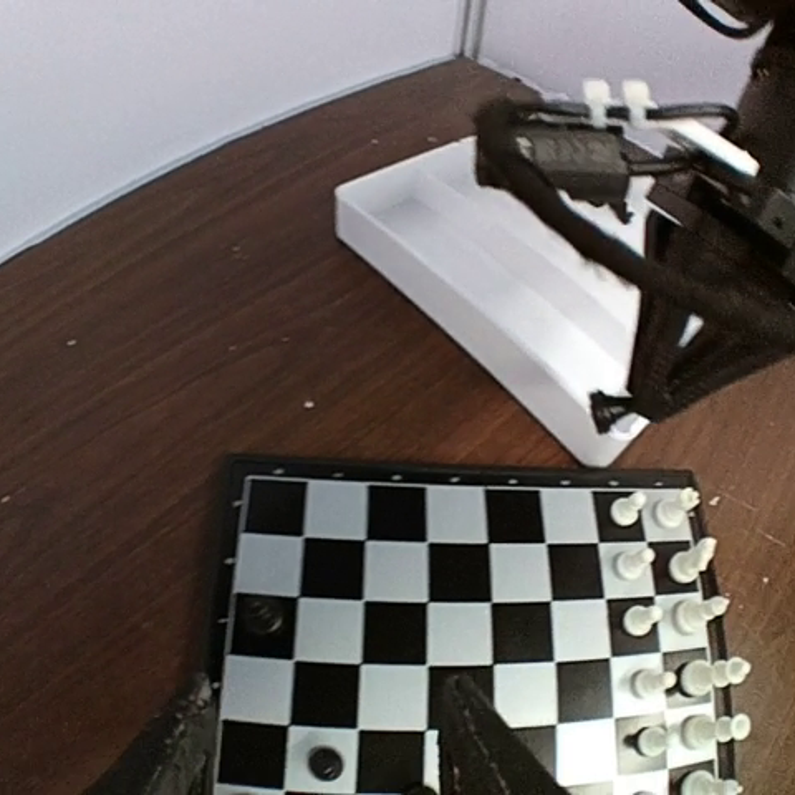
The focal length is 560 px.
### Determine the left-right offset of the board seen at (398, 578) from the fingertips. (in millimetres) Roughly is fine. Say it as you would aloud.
Right by thirty-five millimetres

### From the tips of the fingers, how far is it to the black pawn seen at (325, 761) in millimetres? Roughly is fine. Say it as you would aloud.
One hundred sixty-one millimetres

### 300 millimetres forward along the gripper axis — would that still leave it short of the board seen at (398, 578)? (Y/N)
N

